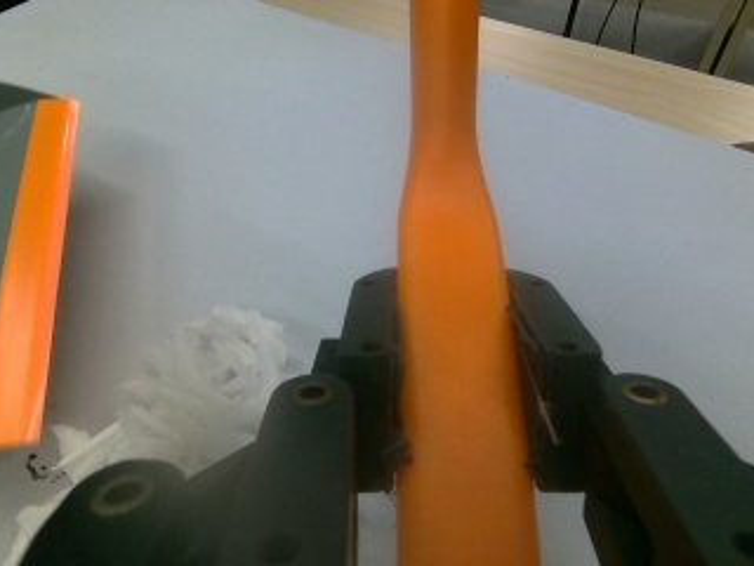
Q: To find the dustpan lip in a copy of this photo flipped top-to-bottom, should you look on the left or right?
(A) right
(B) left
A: (B) left
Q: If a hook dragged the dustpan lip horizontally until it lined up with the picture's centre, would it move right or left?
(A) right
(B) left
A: (A) right
